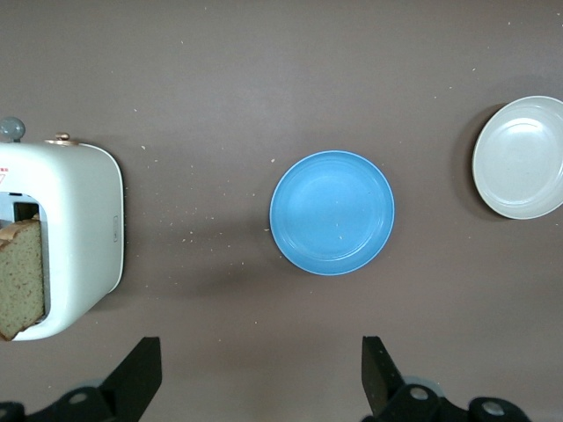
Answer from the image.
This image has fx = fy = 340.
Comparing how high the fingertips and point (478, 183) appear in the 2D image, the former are lower.
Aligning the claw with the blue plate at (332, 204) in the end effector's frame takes 9 cm to the right and 5 cm up.
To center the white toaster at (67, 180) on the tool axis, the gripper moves 23 cm to the left and 8 cm up.
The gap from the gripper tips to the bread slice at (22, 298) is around 32 cm.
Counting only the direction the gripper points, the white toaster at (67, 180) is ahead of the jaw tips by 21 cm.
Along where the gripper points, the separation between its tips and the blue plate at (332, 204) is 39 cm.
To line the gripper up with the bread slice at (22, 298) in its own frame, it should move 26 cm to the left and 4 cm down.
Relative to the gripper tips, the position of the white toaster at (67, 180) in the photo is higher.
